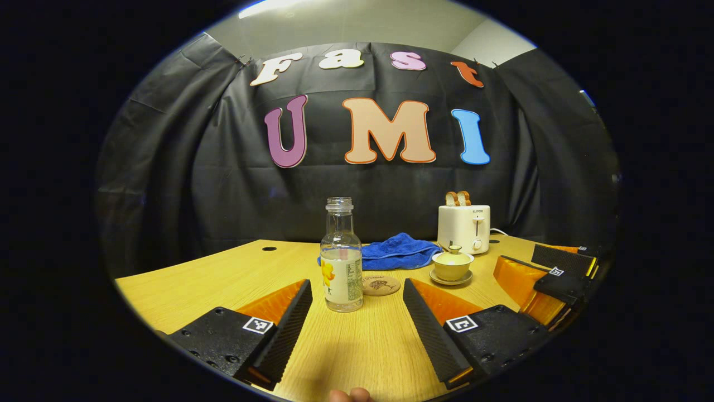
depth of the teacup at pixel [452, 264] 28.1 cm
Verify: the surface at [265, 249] has smaller depth from the camera than the surface at [221, 291]. no
How far is the teacup at pixel [452, 264] located from the surface at [372, 319]? 18.1 cm
Find the real distance, not the image one, between the surface at [265, 249] and the surface at [221, 291]. 33.3 cm
Does the surface at [372, 319] fall at a range of less than 30 cm from the camera? yes
How far from the camera would you say the surface at [314, 128] is? 61.3 cm
